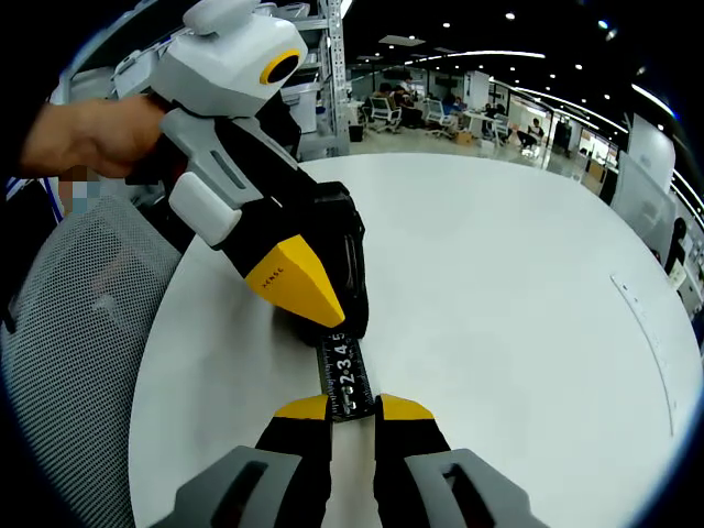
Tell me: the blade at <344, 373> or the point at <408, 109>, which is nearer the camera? the blade at <344, 373>
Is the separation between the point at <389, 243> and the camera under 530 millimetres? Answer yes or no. yes
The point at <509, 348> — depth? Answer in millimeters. about 143 millimetres
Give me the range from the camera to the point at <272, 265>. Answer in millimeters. about 96 millimetres
